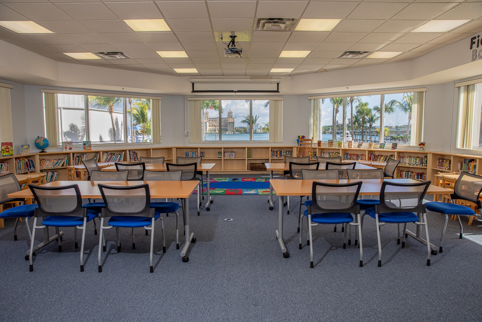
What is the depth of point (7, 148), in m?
6.37
